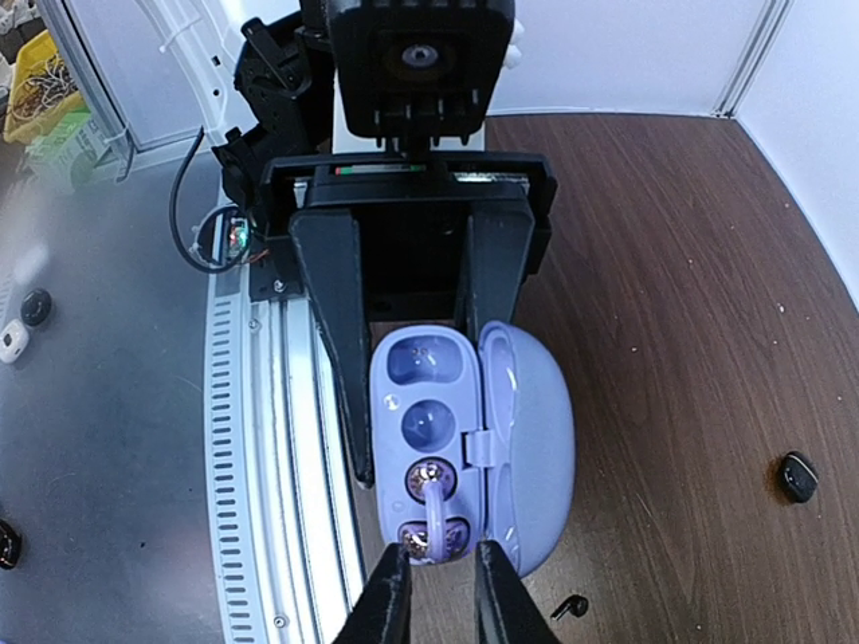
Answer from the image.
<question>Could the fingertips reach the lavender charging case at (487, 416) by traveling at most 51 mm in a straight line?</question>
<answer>yep</answer>
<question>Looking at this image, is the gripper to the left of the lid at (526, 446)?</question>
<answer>yep</answer>
